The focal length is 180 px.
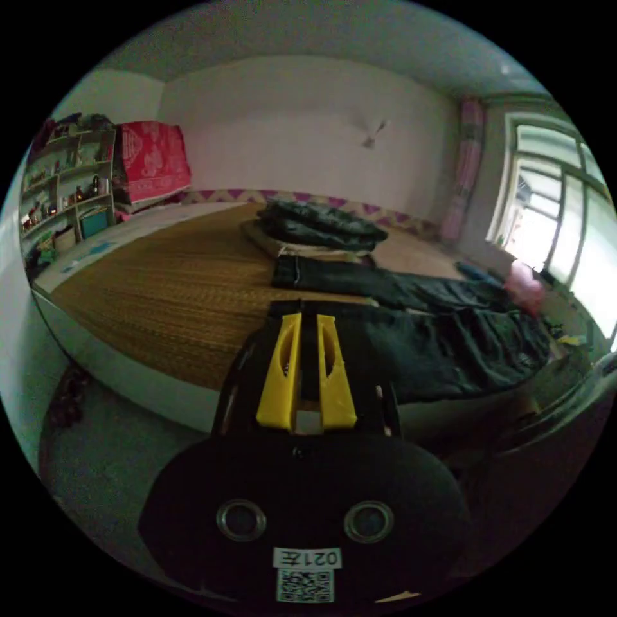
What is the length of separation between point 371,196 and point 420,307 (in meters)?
2.363

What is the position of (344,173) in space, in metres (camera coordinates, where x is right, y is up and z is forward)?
(0.422, 1.855, 1.932)

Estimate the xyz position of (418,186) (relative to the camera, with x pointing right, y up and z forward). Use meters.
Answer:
(1.525, 1.832, 1.941)

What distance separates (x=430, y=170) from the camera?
5.745 feet

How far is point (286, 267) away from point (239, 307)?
0.185m

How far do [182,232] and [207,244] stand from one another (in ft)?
1.176

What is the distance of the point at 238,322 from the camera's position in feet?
0.985

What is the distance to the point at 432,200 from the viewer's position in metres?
2.034

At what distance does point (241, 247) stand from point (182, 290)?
31.8 centimetres

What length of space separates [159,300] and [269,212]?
1.456 feet

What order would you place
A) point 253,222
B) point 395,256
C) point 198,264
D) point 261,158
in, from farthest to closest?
point 261,158 > point 395,256 > point 253,222 > point 198,264

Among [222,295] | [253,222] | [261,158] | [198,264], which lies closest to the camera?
[222,295]

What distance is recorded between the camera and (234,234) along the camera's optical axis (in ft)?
2.404

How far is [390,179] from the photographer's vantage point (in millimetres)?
1935

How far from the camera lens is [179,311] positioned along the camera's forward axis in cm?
29.4

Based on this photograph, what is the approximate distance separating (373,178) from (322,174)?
0.685 m

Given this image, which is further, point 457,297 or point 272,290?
point 457,297

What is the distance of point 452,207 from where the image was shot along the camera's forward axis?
1.811 m

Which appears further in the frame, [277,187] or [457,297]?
[277,187]

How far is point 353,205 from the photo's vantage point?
7.258 feet

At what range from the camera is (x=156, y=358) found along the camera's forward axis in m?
0.216

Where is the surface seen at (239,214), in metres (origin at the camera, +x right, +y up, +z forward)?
(-0.558, 0.771, 1.213)

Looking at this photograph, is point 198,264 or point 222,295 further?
point 198,264
